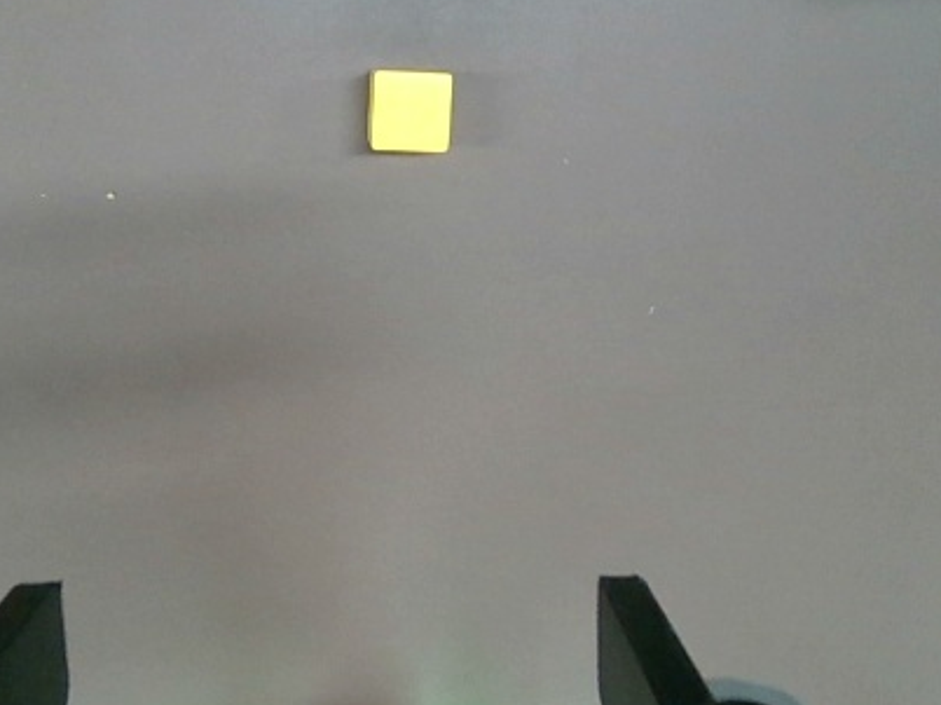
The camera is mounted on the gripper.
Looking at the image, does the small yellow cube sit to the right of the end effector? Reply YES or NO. YES
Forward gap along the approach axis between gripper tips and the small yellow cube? 42.6 cm
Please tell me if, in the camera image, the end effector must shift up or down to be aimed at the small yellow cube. Up
